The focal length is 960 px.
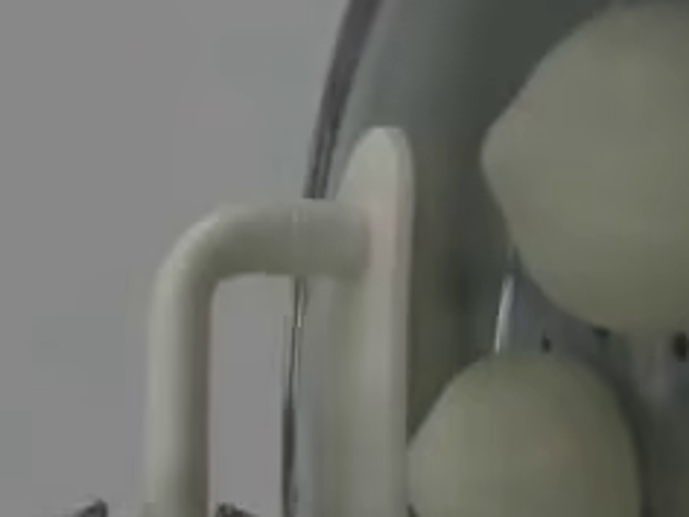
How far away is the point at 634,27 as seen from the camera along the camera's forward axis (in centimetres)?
24.4

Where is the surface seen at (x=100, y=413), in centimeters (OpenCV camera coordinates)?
(-13.4, 8.5, 51.3)

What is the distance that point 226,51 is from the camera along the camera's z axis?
562 mm

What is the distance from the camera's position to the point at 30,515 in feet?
1.616

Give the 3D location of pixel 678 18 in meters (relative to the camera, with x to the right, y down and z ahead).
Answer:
(0.074, -0.054, 0.242)

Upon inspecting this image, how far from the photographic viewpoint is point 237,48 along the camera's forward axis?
56.4cm

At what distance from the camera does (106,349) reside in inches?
20.43

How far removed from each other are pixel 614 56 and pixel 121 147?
34.9cm

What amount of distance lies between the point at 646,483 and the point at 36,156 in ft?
1.201

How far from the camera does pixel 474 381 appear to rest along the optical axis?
0.981 feet

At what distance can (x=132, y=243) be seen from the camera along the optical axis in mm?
531

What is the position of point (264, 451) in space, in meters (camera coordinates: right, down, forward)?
(-0.047, 0.110, 0.549)

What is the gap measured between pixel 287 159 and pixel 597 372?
29.6 centimetres

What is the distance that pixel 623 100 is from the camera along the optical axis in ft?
0.776

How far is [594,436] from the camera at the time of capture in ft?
0.924

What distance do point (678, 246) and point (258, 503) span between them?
36.3cm
